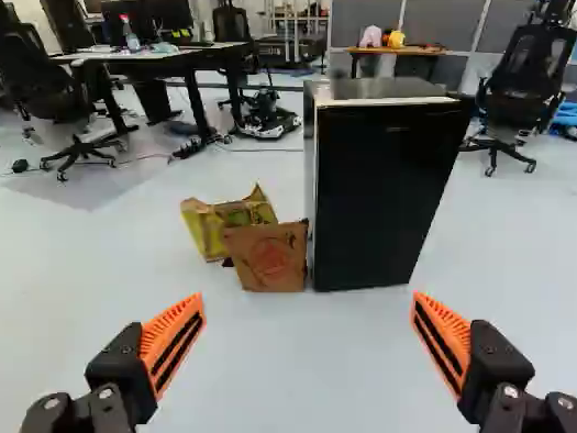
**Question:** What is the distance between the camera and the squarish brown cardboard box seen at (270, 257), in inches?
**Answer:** The depth is 45.5 in.

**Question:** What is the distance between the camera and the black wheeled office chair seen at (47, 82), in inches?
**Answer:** The depth is 70.4 in.

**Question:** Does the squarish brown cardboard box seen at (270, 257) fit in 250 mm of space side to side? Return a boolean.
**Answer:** false

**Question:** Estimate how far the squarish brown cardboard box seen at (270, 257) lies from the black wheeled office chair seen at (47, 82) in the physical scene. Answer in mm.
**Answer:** 2137 mm

